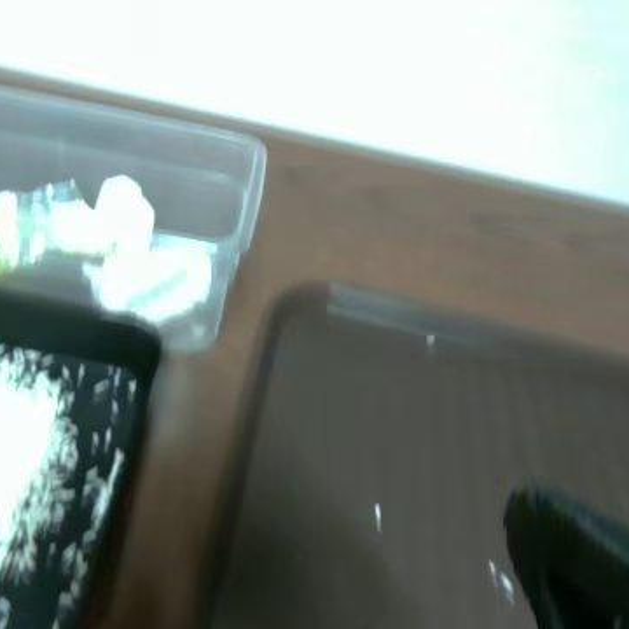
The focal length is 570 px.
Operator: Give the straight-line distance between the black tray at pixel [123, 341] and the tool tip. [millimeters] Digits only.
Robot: 267
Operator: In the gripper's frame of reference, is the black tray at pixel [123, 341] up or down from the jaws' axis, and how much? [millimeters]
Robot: down: 96
